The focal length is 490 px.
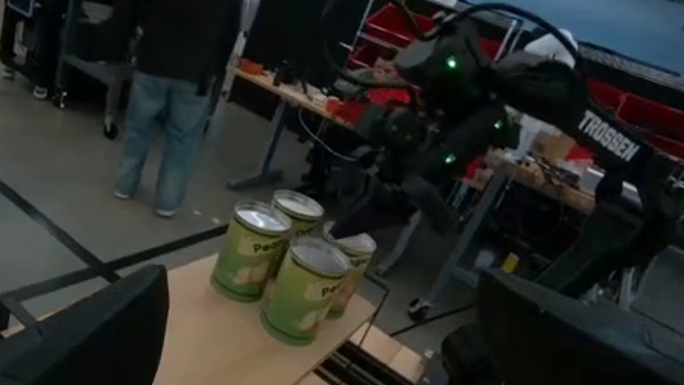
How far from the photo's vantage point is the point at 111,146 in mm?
3348

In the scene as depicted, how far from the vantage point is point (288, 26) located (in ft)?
14.962

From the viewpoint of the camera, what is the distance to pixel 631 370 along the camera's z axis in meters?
0.070

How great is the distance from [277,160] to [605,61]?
2.878 metres

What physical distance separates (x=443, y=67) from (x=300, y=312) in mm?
279

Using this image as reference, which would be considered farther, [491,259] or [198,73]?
[491,259]

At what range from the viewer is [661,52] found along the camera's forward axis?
461.3 centimetres

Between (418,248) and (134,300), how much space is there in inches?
144.62

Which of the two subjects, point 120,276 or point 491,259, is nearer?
point 120,276

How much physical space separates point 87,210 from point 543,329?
2781mm

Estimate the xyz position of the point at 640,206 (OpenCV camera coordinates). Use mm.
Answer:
(343, 17, 607)

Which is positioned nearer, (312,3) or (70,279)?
(70,279)

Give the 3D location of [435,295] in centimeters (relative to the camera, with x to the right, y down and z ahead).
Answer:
(52.4, 59.1, 286.1)

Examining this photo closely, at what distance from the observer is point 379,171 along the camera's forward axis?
50.7 centimetres

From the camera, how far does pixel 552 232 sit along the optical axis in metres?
3.009

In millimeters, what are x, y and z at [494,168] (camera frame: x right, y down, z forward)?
(742, -118, 2520)

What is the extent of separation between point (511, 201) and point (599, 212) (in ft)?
7.938

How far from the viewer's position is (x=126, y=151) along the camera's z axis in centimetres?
257.4

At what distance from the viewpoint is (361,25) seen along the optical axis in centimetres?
461.7

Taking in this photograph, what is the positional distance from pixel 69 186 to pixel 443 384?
256.8cm

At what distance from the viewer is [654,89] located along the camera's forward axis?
13.989 ft

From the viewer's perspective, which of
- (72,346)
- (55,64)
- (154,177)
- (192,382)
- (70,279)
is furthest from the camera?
(55,64)

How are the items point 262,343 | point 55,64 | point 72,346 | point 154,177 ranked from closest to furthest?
1. point 72,346
2. point 262,343
3. point 154,177
4. point 55,64
